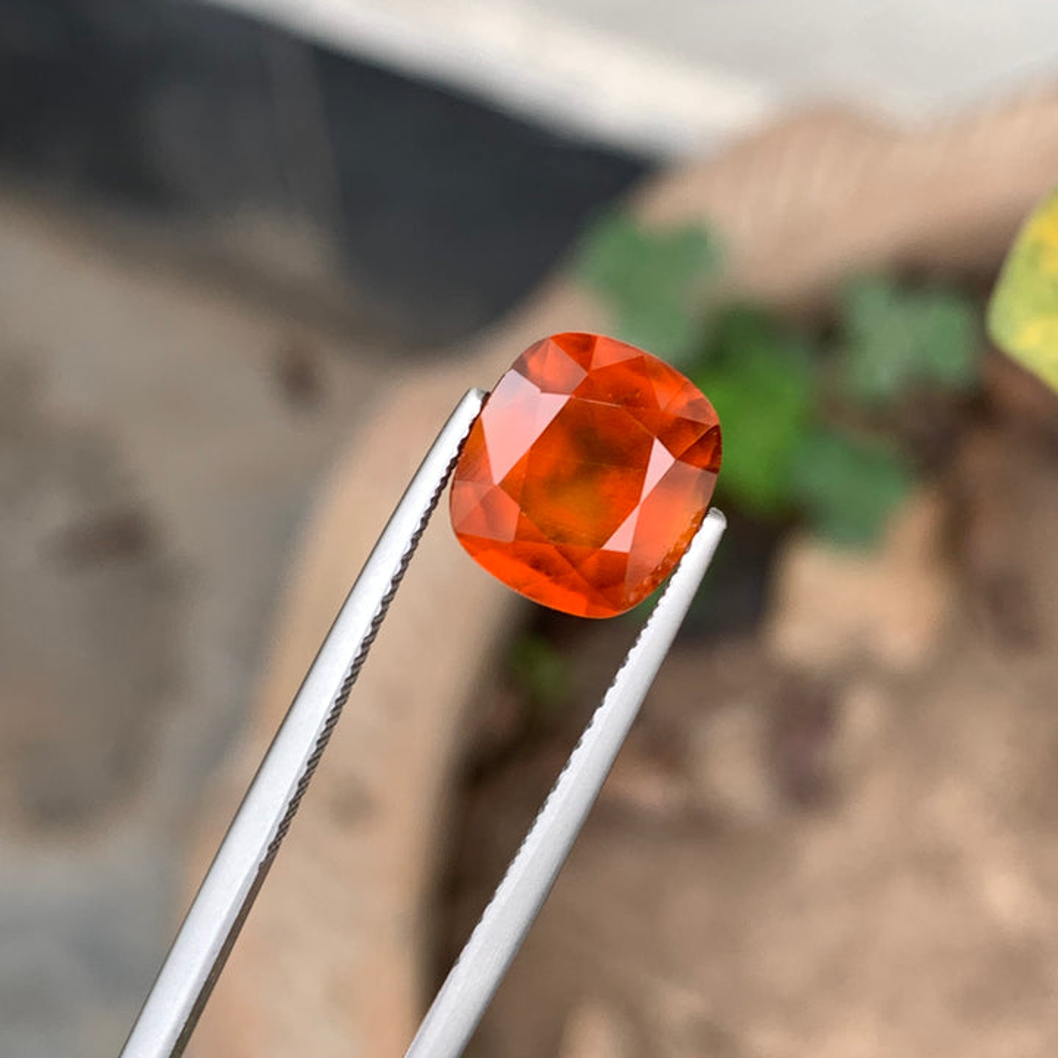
**Estimate the true distance between the spot at (948, 805) and the green leaf at (758, 409).
1. 13.2 cm 2. 6.0 cm 3. 8.9 cm 4. 19.5 cm**
2

**Estimate the true distance between the spot at (581, 419) and the spot at (992, 825).
1. 12.6 cm 2. 7.4 cm 3. 2.6 cm 4. 4.3 cm**
1

**At what distance from the camera does the green leaf at (758, 409) appear?
1. 13.6 cm 2. 23.3 cm 3. 7.9 cm 4. 39.9 cm**
2

**Compute the depth of the spot at (779, 334) in camera coordinates.
1. 47.3 cm 2. 24.0 cm 3. 6.2 cm 4. 12.2 cm**
2

**Estimate depth: the spot at (992, 825).
1. 23.8 cm 2. 5.2 cm 3. 11.1 cm**
1

**How far away does the spot at (581, 419) sit from the point where this was shot?
1. 2.5 cm 2. 13.7 cm 3. 4.5 cm 4. 7.8 cm**
2

**Estimate the distance from the camera to the spot at (948, 805).
1. 24.1 cm 2. 42.2 cm**
1

